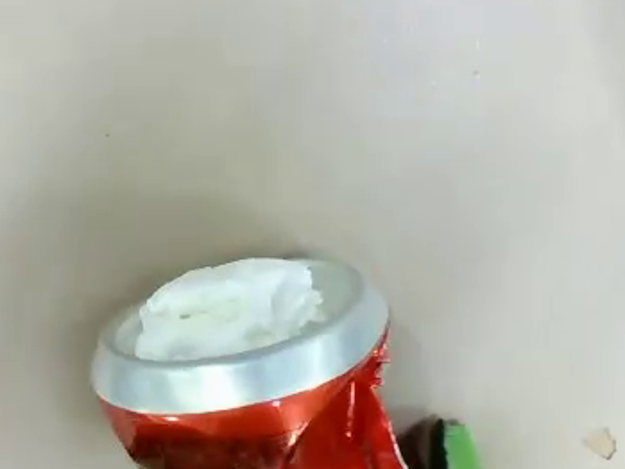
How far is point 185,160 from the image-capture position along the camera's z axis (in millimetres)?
124

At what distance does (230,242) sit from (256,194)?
0.036ft

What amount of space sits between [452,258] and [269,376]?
0.175 feet

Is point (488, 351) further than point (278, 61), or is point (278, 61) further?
point (488, 351)

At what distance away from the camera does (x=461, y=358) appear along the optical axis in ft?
0.462

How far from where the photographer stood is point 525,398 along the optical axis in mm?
146

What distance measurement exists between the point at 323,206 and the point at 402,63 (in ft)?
0.106

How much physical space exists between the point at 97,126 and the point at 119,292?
3.4 centimetres

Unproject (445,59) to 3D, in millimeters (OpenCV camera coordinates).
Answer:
(26, -35, 123)

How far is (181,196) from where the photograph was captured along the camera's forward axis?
125 millimetres

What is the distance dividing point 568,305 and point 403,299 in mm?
40

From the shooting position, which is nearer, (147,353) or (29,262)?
(147,353)

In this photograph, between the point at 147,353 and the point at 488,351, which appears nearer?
the point at 147,353

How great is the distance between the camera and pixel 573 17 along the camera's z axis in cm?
12.3

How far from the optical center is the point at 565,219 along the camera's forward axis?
5.31 inches

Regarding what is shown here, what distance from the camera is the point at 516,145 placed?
0.129m

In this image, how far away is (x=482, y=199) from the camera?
0.432ft

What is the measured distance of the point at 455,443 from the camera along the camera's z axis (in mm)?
132

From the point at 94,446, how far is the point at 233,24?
9.7 cm

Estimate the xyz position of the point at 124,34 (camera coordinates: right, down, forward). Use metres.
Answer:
(-0.035, -0.039, 0.116)

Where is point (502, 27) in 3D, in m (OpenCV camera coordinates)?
(0.038, -0.042, 0.123)
